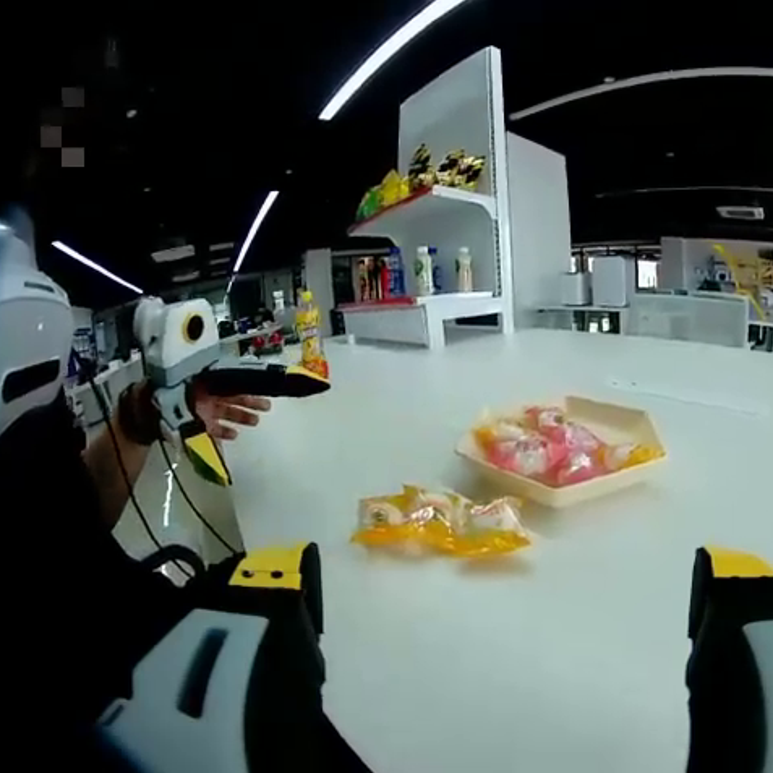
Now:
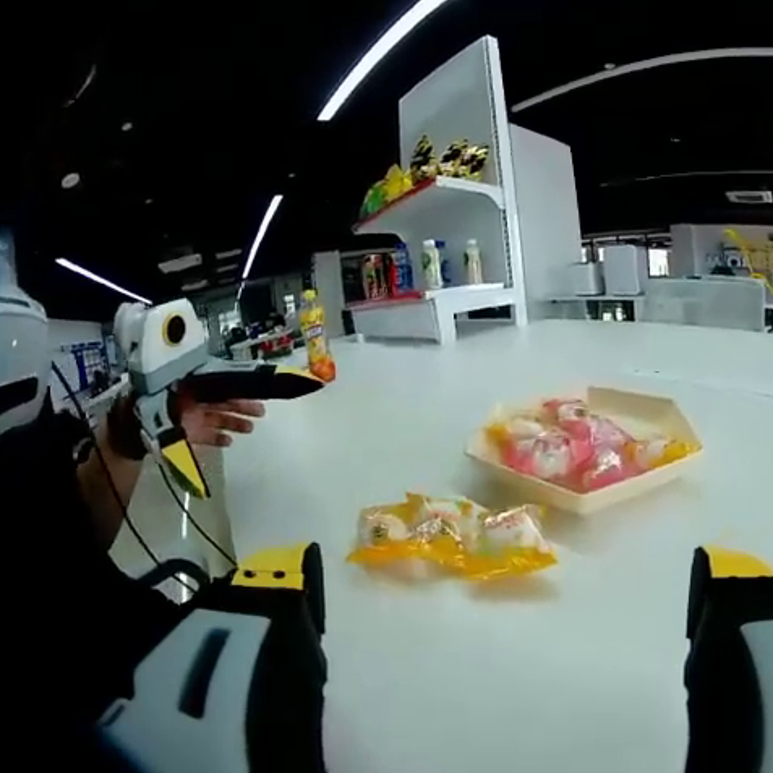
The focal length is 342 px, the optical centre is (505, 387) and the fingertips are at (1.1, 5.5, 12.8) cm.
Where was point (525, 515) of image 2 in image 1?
[506, 505]
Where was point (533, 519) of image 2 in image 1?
[513, 509]
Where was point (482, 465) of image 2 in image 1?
[470, 463]
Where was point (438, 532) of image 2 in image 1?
[431, 518]
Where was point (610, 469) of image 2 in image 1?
[580, 469]
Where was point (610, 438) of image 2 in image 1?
[583, 443]
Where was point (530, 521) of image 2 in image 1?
[510, 510]
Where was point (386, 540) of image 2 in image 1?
[386, 524]
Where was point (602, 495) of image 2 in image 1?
[572, 490]
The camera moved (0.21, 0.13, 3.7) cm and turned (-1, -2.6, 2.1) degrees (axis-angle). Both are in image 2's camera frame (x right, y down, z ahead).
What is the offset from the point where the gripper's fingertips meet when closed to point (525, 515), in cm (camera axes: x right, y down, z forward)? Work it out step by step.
In image 1: (506, 505)
Lens distortion: small
Without the rotation = (506, 505) rotated by (1, 2.6, -2.1) degrees = (526, 498)
Disparity in y = 498 − 515 = -17 px
Pixels from centre = 498 − 387 = 111 px
Depth = (focal length × move down − pixels from centre × move ahead) / disparity = (342 × 0.13 − 111 × 3.7) / (-17) = (44.46 − 410.7) / (-17) = -366.24 / (-17) = 21.5 cm
Right of the camera ≈ 1.4 cm
Down from the camera ≈ 8.5 cm
Offset = (right, down, depth) − fingertips = (1.4, 8.5, 21.5) − (1.1, 5.5, 12.8) = (0.3, 3.0, 8.7) cm
Would closing now pinch that exact spot? no
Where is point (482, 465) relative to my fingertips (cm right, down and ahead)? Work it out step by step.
In image 1: (470, 463)
Lens distortion: small
Without the rotation = (470, 463) rotated by (1, 2.6, -2.1) degrees = (488, 457)
Disparity in y = 457 − 465 = -8 px, too small to triangulate
Estimated depth ≈ 27.4 cm
Right of the camera ≈ -1.9 cm
Down from the camera ≈ 6.4 cm
Offset = (right, down, depth) − fingertips = (-1.9, 6.4, 27.4) − (1.1, 5.5, 12.8) = (-3.0, 0.9, 14.6) cm
Would closing now pinch that exact spot? no
